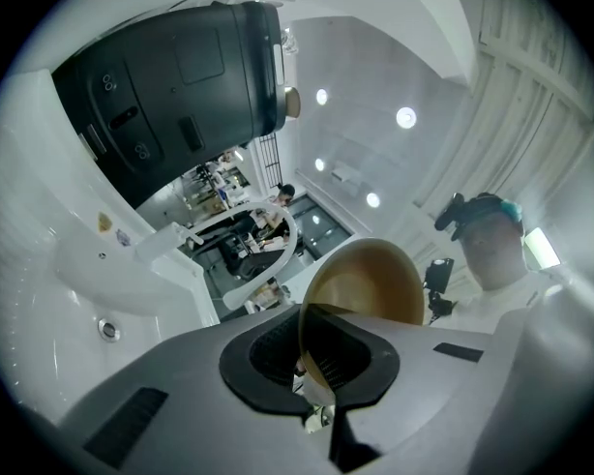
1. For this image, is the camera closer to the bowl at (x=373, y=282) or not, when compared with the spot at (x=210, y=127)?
yes
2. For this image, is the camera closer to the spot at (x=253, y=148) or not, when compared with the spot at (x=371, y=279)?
no
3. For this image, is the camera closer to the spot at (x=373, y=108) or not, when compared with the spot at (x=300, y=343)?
no
